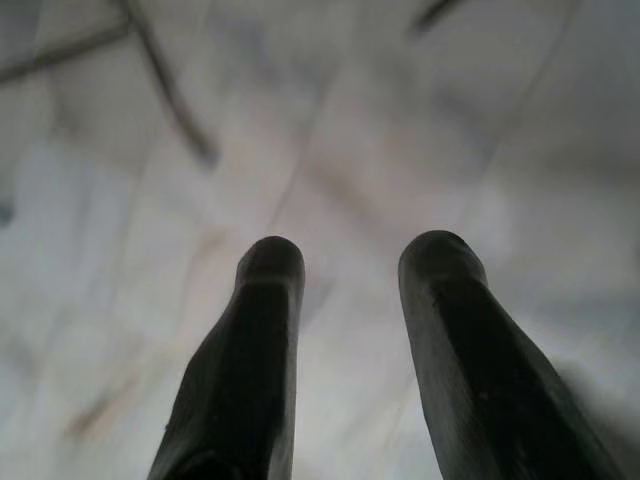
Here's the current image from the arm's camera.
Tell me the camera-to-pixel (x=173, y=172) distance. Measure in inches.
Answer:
28.7
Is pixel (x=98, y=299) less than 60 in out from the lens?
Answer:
yes
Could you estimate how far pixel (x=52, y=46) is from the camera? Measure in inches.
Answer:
31.3
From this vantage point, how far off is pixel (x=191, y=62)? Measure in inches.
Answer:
28.6
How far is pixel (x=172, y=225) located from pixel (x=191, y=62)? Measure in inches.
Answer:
11.5
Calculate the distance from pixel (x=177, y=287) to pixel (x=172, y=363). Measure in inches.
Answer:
5.4
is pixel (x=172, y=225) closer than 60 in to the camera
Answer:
yes
